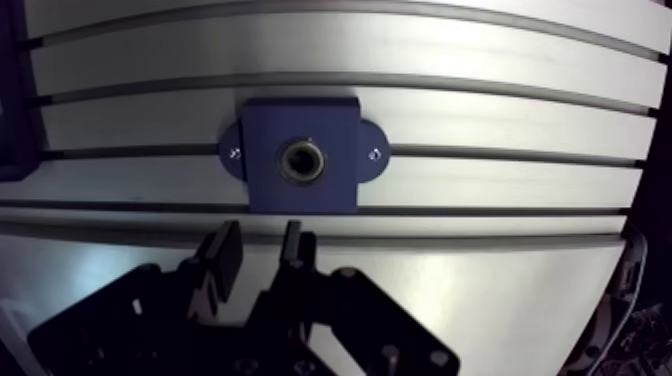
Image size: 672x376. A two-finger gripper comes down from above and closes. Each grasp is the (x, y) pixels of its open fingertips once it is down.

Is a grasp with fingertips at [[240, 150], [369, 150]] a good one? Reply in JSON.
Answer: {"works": true}

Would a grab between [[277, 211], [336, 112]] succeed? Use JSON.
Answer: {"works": false, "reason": "finger_hits_object"}

